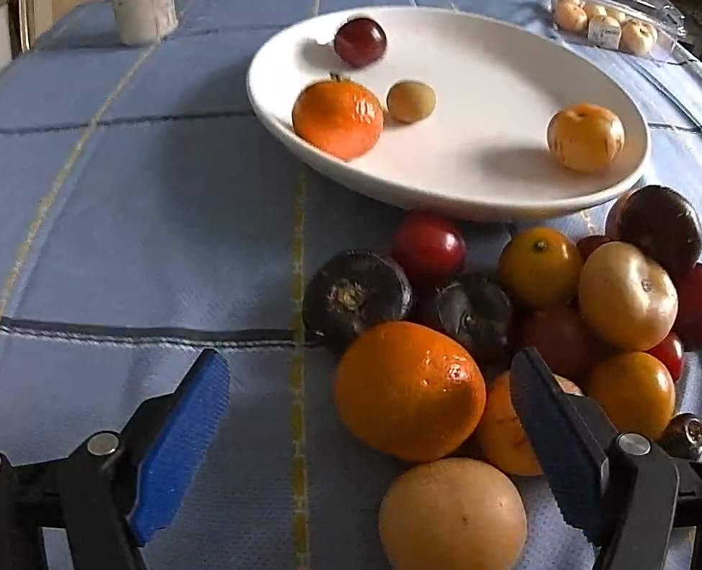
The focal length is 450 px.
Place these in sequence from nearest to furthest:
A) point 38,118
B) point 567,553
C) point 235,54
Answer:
1. point 567,553
2. point 38,118
3. point 235,54

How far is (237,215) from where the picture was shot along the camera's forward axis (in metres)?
0.22

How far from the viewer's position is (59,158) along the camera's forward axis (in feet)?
0.80

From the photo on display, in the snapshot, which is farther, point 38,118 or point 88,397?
point 38,118

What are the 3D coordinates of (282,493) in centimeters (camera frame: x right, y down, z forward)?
(-2.4, 7.3, 14.1)

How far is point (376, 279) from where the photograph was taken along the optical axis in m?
0.17

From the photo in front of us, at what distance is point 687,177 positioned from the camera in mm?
255

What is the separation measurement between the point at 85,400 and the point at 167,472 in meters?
0.11

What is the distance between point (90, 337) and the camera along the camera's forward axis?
173 mm

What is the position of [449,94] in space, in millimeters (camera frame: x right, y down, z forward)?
(68, -132, 284)

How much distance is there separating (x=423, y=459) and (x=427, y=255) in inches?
3.19

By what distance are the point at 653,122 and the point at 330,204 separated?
0.30 meters

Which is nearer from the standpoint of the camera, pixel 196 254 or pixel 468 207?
pixel 468 207

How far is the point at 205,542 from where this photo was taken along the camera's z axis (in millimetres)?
128

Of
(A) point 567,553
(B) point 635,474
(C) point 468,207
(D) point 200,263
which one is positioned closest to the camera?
(B) point 635,474

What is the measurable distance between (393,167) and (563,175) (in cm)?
9.9

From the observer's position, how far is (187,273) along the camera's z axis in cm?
19.6

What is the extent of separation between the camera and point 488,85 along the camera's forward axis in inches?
11.65

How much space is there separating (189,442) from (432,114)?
0.796 feet

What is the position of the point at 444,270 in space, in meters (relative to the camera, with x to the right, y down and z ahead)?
(0.038, -0.006, 0.177)

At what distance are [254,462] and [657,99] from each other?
44.3 centimetres

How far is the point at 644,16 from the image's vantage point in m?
0.38
